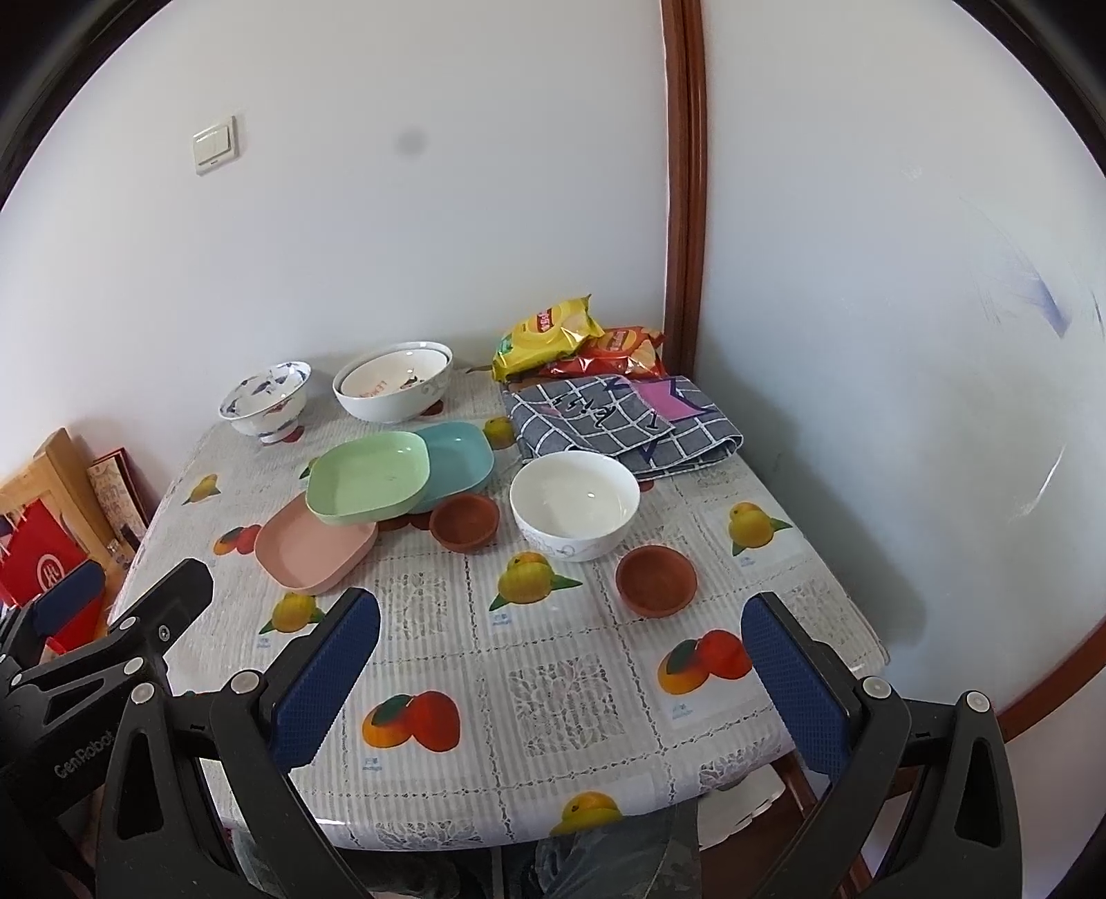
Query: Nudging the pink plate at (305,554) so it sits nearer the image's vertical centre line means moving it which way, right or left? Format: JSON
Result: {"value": "right"}
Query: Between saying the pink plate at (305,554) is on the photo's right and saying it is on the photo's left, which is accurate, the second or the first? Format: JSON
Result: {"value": "the second"}
